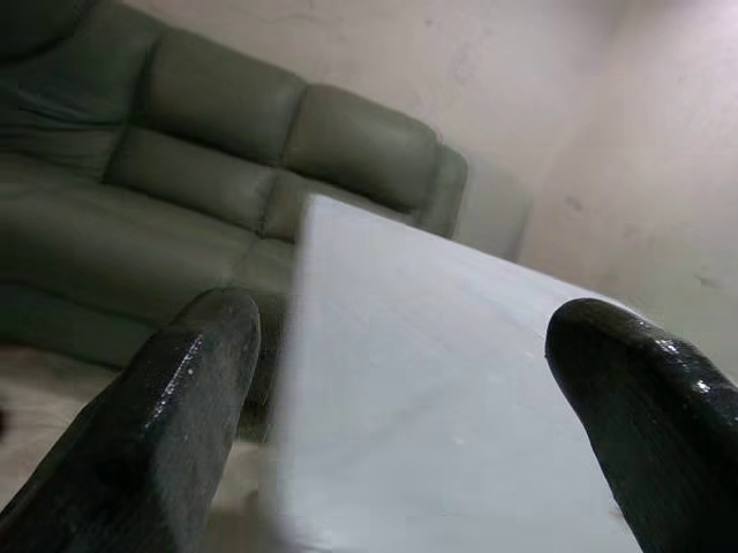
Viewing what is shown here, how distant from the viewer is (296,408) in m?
0.277

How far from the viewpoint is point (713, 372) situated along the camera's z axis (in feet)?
0.227

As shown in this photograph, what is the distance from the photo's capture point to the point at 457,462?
0.950ft

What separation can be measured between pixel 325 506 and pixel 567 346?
16.5cm

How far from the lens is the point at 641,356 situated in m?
0.074

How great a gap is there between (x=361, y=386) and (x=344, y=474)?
0.300ft

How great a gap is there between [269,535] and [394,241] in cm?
61.8

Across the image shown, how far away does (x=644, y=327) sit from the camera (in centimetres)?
8.1

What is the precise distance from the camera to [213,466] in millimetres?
77

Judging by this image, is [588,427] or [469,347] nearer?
[588,427]

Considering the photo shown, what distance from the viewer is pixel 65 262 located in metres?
1.051

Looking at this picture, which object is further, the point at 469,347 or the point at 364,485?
the point at 469,347

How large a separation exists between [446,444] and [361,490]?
85mm

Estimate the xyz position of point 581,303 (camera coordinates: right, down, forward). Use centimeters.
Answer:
(4.3, 0.5, 9.7)

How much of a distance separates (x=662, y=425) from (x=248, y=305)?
7.6 cm

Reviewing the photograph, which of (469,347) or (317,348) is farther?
(469,347)

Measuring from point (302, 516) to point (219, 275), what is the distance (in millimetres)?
1015

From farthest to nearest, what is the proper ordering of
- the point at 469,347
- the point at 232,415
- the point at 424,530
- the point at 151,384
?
the point at 469,347
the point at 424,530
the point at 232,415
the point at 151,384

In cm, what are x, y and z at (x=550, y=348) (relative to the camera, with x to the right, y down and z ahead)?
(3.8, 1.5, 10.2)

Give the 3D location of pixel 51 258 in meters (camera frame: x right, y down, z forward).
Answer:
(-0.723, -0.044, 1.044)

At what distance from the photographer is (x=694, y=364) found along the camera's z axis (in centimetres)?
7.0

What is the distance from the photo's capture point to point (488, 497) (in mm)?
270

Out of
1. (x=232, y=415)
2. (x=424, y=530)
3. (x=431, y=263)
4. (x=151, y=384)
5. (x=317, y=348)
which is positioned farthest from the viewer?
(x=431, y=263)
